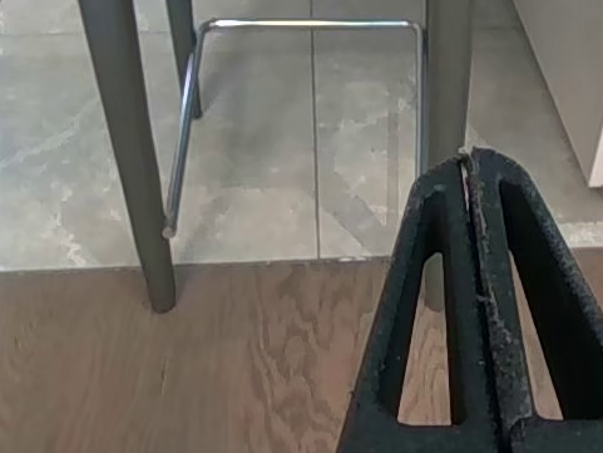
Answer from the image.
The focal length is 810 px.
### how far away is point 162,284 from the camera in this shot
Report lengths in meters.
1.045

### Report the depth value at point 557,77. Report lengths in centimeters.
120.1

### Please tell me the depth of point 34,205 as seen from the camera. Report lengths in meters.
1.244

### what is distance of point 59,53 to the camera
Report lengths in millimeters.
1546

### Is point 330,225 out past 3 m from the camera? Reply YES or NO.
NO

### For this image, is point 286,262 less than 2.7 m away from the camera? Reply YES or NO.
YES

